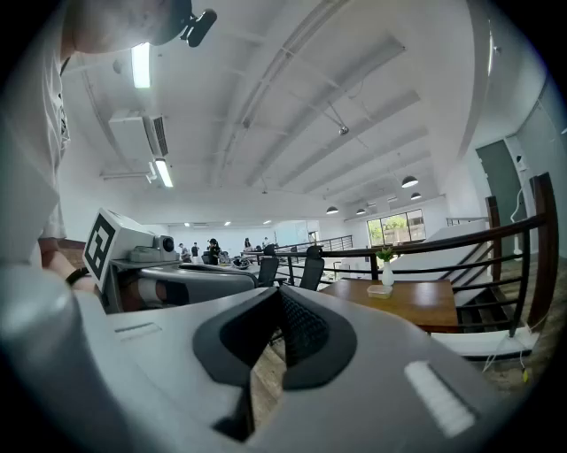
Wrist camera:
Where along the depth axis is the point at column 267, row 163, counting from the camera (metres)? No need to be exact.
4.5
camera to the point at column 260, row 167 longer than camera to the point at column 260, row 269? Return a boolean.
True
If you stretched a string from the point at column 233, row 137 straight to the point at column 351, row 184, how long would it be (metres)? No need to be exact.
6.1
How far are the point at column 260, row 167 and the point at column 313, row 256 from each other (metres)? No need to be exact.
4.1
